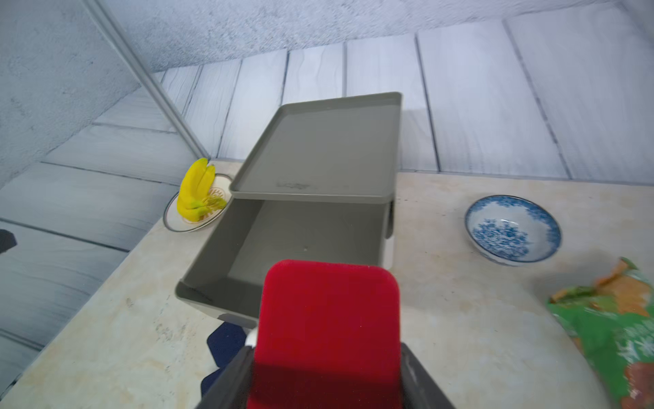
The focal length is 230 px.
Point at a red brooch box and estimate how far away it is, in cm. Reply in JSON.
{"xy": [329, 318], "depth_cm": 7.9}
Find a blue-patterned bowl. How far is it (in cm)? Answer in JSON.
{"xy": [513, 230], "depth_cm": 37.8}
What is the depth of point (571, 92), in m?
0.36
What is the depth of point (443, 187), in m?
0.48
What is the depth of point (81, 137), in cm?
53.6
